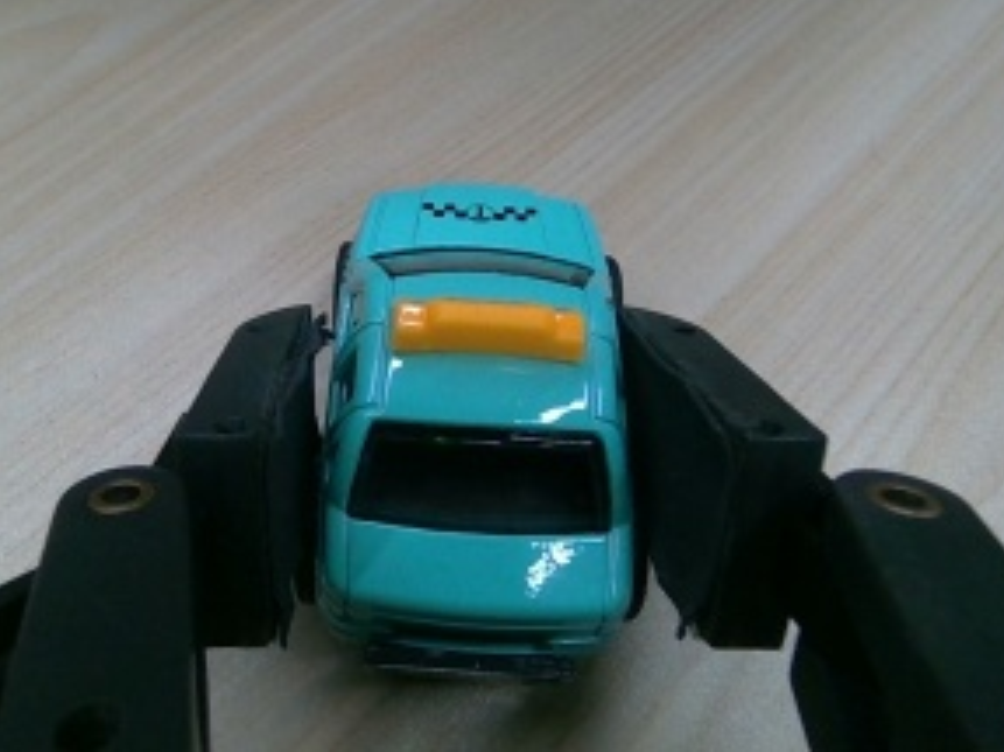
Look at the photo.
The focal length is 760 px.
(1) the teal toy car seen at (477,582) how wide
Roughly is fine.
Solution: about 3 centimeters
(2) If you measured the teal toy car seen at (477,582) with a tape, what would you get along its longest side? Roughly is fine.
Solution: about 6 centimeters
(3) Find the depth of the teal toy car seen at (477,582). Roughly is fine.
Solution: about 7 centimeters
